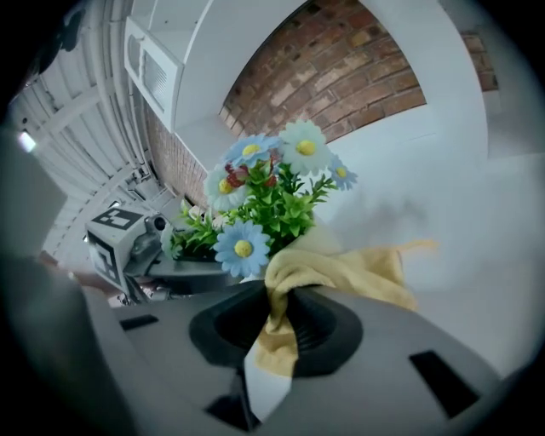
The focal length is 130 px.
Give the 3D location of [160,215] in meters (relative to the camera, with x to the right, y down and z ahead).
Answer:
(-0.149, -0.001, 0.133)

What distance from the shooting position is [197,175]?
1.306 metres

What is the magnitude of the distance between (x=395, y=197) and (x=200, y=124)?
725 mm

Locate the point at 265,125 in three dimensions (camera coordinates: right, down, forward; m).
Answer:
(-0.052, -0.434, 0.537)

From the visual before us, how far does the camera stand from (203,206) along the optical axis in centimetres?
201.0

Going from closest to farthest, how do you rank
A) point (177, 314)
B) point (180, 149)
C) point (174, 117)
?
point (177, 314), point (174, 117), point (180, 149)

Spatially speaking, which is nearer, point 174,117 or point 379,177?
point 379,177

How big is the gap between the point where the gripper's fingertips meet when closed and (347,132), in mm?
534

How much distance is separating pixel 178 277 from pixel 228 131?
0.681 meters

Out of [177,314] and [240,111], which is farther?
[240,111]

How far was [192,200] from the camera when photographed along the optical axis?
215.5 centimetres

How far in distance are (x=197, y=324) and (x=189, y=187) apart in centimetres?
220.5

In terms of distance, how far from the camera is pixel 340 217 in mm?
213

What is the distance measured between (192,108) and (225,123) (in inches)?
7.84

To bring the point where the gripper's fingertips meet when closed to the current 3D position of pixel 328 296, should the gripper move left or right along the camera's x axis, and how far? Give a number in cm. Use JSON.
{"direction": "right", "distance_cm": 3.8}

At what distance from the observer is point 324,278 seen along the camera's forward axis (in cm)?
9.4

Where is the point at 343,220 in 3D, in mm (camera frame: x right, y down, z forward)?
(114, 7, 203)

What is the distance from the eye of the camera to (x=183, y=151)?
3.626 ft

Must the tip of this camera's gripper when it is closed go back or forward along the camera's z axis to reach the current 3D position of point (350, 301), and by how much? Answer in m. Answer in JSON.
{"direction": "back", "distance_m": 0.051}

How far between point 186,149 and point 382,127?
1.507m

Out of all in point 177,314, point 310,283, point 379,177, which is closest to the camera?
point 177,314

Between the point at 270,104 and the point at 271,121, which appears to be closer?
the point at 270,104

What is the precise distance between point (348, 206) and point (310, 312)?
7.86 inches

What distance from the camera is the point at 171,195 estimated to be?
2.531 m

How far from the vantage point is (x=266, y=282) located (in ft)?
0.334

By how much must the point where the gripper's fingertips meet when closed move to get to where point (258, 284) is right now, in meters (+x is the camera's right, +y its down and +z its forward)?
(-0.007, 0.002, -0.009)

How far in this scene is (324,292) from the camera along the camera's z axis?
0.073m
